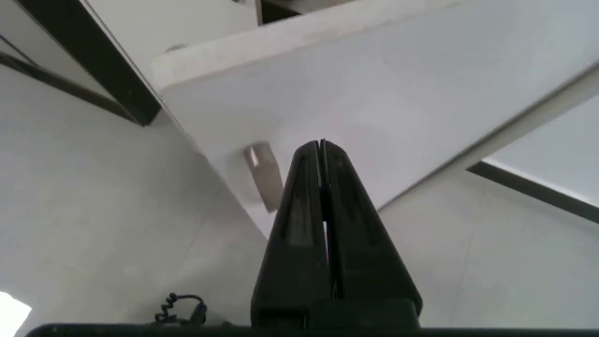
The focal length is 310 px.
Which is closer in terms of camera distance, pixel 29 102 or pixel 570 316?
pixel 570 316

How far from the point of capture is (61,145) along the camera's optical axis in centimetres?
107.8

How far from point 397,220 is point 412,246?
0.085 m

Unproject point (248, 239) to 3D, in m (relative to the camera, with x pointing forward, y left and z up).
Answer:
(0.927, 0.147, -0.217)

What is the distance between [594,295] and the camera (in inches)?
32.17

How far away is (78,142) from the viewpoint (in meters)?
1.073

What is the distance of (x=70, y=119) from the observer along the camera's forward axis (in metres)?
1.099

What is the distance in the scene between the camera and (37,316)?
89.8 centimetres

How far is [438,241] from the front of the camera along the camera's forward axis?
89.0 cm

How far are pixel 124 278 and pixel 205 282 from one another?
25.1cm

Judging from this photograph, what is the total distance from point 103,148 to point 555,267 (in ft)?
4.753

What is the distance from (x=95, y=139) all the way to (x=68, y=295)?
508 millimetres

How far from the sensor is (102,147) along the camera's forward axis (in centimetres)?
106.1

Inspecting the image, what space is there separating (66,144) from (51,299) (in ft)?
1.668

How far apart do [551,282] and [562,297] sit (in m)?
0.041

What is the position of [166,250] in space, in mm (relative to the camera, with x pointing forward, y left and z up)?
(932, 398, -253)

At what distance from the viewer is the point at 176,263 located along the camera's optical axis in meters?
0.916

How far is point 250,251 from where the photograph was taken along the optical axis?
91.6 cm

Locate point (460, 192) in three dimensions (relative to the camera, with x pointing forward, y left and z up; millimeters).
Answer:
(931, -500, -76)
